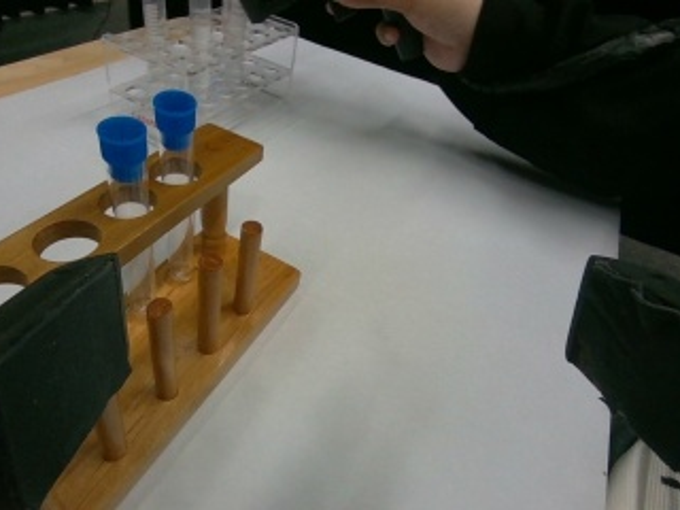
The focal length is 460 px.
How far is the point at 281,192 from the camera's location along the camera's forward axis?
1.149 ft

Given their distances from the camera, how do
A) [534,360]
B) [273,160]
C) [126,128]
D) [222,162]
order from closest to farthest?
[126,128] → [222,162] → [534,360] → [273,160]

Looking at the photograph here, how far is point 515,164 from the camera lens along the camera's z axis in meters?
0.45

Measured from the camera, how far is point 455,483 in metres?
0.21

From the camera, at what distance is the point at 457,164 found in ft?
1.42

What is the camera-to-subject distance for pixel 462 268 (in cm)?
32.4

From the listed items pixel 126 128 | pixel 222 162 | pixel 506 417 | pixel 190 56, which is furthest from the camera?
pixel 190 56

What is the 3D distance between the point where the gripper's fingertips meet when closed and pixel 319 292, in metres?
0.17

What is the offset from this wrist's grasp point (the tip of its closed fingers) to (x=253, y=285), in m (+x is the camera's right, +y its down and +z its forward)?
(-0.044, 0.008, 0.114)

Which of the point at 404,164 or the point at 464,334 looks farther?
the point at 404,164

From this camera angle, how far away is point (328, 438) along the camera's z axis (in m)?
0.21

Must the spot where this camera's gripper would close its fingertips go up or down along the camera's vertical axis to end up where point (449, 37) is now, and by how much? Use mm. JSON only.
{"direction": "up", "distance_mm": 171}

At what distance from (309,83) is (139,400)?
0.41 meters

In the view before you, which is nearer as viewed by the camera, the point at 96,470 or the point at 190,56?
the point at 96,470

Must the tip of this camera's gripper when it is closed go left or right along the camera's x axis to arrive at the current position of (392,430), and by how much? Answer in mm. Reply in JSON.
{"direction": "right", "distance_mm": 24}

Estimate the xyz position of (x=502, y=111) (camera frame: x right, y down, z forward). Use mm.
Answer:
(131, -117, 387)

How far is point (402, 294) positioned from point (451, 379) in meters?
0.06

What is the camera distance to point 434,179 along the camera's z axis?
0.41m

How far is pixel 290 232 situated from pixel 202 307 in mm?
131

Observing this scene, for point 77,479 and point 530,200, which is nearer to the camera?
point 77,479

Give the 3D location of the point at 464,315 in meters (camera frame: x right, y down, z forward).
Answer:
(0.076, 0.037, 0.291)

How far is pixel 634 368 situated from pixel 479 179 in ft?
1.19

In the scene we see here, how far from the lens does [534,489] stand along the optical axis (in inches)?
8.57

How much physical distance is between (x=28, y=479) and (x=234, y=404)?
0.16m

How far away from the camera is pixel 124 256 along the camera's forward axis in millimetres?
164

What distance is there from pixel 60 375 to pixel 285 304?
20.5 centimetres

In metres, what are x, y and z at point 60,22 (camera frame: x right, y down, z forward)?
(-1.294, -1.080, 2.026)
